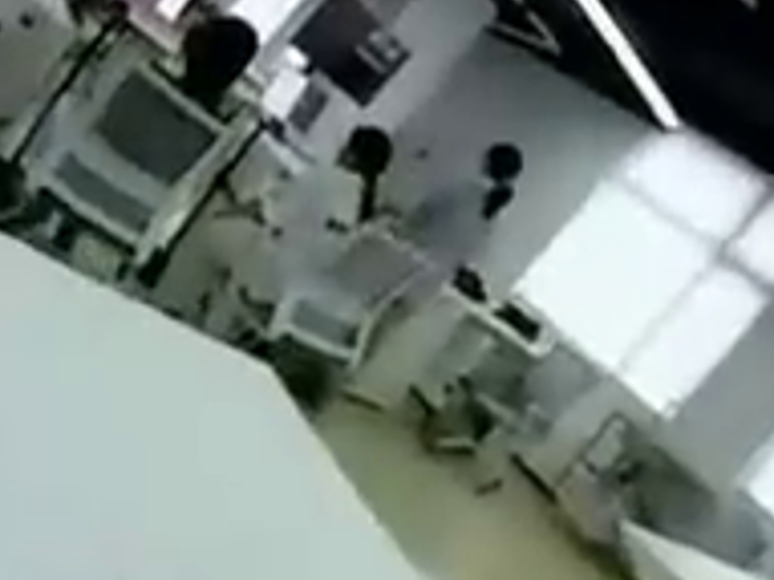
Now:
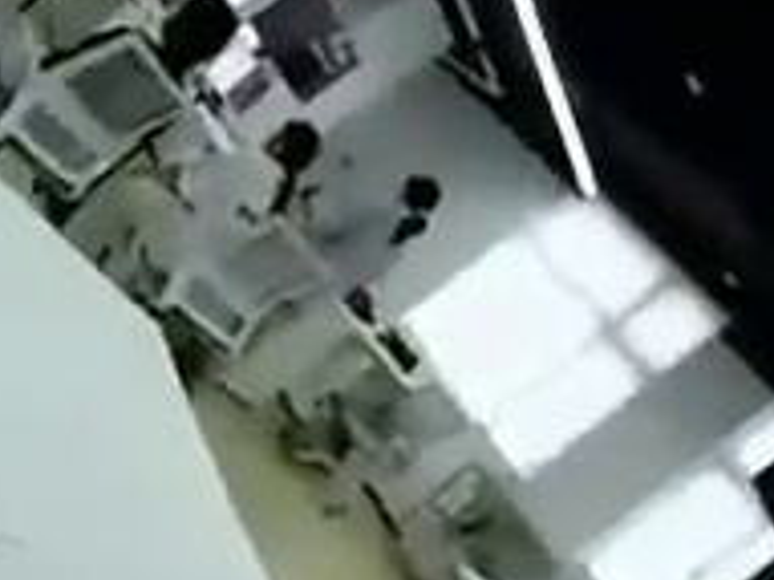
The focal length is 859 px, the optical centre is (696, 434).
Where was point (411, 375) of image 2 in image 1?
[535, 342]
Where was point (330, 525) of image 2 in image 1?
[485, 502]
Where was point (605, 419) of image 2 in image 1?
[737, 342]
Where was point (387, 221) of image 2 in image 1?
[475, 196]
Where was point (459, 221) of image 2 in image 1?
[547, 179]
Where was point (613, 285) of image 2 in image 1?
[716, 209]
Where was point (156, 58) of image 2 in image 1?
[196, 105]
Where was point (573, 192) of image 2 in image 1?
[655, 127]
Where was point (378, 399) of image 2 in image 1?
[508, 372]
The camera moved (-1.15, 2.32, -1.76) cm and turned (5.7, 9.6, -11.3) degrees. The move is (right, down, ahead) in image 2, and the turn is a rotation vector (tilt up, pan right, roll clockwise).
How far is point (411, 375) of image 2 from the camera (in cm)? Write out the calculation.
In image 1: (535, 342)
Lens distortion: too large to triangulate
Depth ~ 489.5 cm
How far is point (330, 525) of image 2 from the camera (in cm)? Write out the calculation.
In image 1: (485, 502)
Lens distortion: too large to triangulate
Depth ~ 405.9 cm
